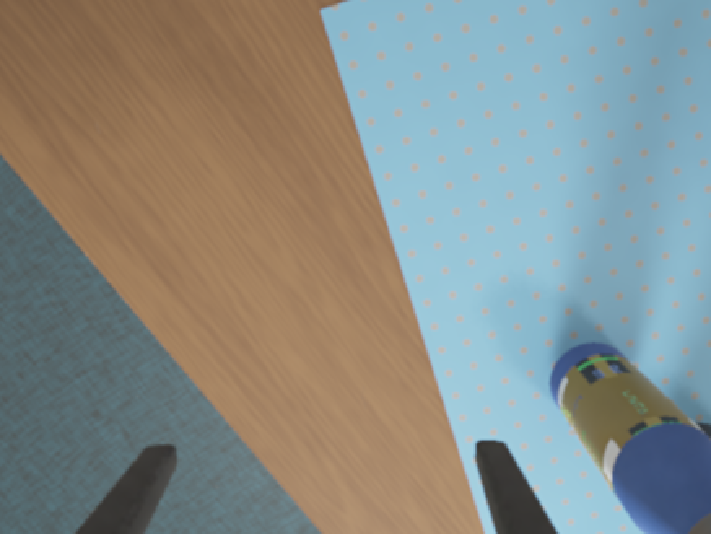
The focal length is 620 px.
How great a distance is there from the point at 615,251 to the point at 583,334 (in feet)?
0.152

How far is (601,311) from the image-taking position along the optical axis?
1.033 ft

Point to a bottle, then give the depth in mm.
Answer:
(672, 479), 220 mm

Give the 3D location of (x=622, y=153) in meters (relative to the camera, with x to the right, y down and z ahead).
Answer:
(0.130, -0.055, 0.293)

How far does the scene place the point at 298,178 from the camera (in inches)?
11.69

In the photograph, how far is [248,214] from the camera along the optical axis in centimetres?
30.2

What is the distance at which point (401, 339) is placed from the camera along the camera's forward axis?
1.049 ft

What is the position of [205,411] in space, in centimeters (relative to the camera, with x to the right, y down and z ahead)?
(-26.3, 25.3, 110.9)

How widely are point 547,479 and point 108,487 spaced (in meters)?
1.020

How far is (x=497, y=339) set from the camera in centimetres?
31.9

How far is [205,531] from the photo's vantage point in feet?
3.860

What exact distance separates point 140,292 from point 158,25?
0.128 metres

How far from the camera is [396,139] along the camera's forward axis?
0.291m

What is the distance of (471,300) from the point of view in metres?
0.313
